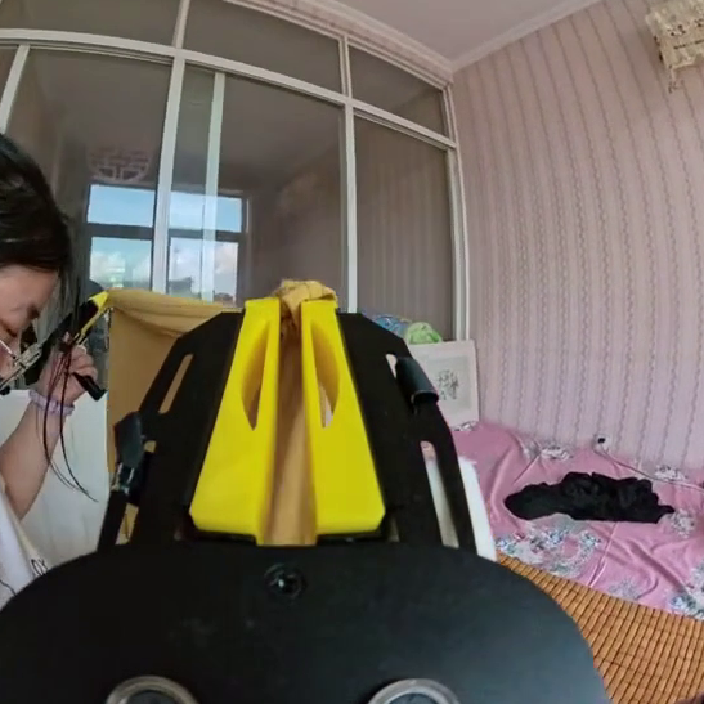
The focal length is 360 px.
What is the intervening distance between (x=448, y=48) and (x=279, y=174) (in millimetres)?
1699

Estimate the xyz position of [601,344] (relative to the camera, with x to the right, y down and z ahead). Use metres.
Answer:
(1.468, 0.002, 1.883)

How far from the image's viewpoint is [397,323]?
93.90 inches

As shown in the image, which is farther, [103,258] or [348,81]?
[348,81]

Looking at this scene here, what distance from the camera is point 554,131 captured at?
1.83 m

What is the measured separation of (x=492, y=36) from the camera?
182.2 centimetres

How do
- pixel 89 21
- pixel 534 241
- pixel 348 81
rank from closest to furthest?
pixel 89 21, pixel 348 81, pixel 534 241

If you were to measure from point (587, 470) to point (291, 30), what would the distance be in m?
2.83

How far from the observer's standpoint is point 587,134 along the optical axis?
1.68 meters

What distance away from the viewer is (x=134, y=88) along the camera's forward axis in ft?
3.50

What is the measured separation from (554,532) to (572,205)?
68.44 inches

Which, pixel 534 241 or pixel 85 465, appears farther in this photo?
pixel 534 241

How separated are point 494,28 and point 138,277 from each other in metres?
2.69

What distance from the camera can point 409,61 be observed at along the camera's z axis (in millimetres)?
1982

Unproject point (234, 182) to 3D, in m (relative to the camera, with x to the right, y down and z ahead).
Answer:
(-0.537, -0.797, 1.507)

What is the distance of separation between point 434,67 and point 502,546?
2891 mm

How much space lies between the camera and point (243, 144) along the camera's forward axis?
4.864 ft

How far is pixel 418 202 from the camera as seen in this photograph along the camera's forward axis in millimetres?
2409

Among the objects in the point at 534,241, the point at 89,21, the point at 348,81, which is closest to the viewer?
the point at 89,21

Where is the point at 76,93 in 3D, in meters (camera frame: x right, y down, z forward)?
(-1.099, -1.045, 0.928)

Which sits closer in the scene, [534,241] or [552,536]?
[552,536]

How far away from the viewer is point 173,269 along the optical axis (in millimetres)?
1348

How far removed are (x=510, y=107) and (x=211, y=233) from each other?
7.009ft
